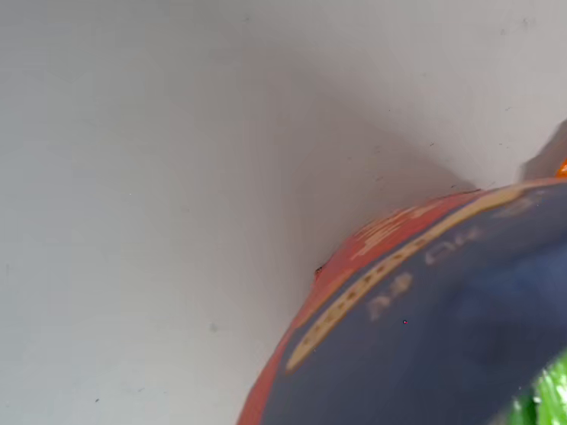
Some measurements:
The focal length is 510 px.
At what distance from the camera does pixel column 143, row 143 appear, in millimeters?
327 mm.
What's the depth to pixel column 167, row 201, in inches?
12.8 in, roughly.
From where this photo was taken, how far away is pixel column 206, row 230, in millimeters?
That's 320 mm.
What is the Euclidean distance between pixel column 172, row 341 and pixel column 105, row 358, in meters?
I'd say 0.037 m.
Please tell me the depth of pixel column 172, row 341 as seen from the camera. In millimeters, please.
The depth is 321 mm.
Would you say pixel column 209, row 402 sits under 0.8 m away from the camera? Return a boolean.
true
